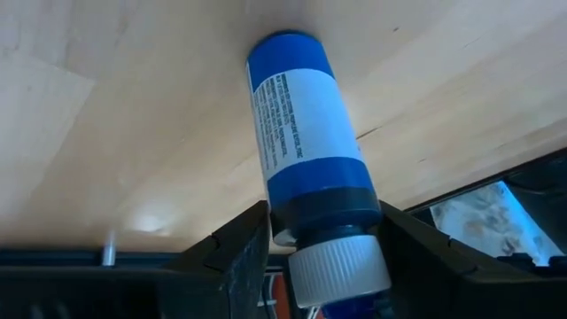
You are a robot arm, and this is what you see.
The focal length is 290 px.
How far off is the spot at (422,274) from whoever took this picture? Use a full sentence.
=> The spot at (422,274) lies at roughly 6.8 cm from the camera.
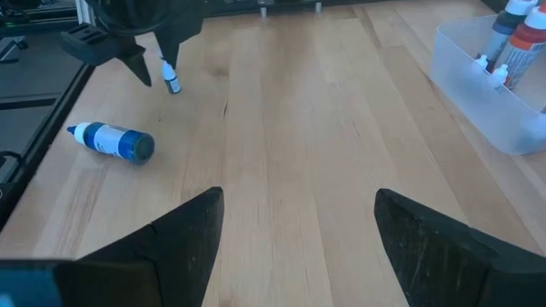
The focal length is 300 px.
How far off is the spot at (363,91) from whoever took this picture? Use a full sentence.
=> The spot at (363,91) lies at roughly 41.1 cm from the camera.
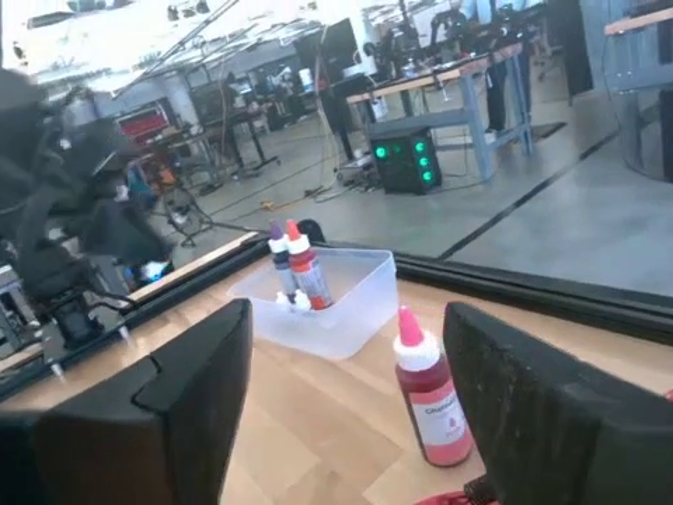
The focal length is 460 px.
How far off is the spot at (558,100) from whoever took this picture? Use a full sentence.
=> The spot at (558,100) lies at roughly 421.6 cm from the camera.
